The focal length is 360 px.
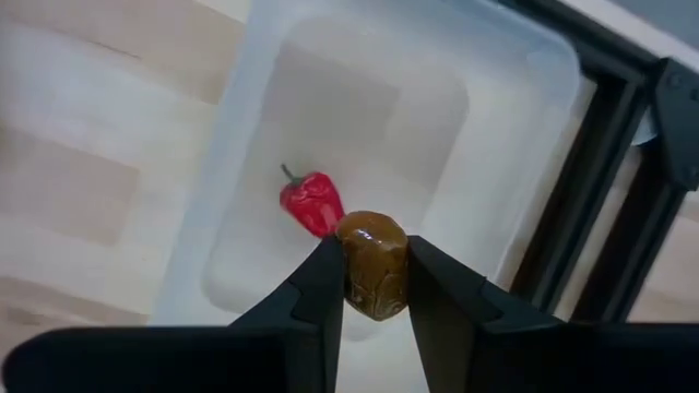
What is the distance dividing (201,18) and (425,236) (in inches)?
6.58

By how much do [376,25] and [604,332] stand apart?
18.4 cm

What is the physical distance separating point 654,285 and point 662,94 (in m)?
0.129

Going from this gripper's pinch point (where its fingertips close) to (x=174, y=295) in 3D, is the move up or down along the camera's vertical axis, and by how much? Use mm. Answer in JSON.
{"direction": "down", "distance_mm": 36}

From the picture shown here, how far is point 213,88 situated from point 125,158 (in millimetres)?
57

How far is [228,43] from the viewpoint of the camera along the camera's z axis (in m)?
0.177

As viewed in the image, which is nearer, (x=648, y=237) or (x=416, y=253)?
(x=416, y=253)

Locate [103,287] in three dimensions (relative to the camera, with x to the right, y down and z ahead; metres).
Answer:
(-0.129, 0.049, 0.185)

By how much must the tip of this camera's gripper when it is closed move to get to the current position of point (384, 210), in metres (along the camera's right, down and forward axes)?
(0.011, -0.010, 0.096)

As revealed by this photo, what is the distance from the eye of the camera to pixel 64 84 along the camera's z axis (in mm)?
168

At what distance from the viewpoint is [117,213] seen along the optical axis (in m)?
0.181

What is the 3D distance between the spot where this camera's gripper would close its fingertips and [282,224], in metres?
0.099

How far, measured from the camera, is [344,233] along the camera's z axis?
0.103 m

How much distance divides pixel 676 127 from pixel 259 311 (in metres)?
0.259

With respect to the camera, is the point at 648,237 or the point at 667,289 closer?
the point at 648,237

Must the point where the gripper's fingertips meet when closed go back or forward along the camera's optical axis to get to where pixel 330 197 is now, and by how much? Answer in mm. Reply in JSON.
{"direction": "forward", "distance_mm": 74}

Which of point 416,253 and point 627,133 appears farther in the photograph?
point 627,133

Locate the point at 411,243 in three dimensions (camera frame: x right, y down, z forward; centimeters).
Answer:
(1.8, 1.4, 10.1)

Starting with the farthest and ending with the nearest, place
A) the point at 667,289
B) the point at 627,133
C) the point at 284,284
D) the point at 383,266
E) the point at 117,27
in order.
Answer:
1. the point at 667,289
2. the point at 627,133
3. the point at 117,27
4. the point at 383,266
5. the point at 284,284

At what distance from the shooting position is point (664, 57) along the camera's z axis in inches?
7.86

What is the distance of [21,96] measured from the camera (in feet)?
0.543

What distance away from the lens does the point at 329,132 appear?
193 millimetres

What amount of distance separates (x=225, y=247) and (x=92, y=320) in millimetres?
80

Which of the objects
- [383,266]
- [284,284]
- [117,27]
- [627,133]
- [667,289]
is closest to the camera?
[284,284]

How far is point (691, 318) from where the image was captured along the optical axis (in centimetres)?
25.3

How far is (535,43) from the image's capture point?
0.473 feet

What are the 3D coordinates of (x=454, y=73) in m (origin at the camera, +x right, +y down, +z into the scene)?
(0.060, -0.069, 0.199)
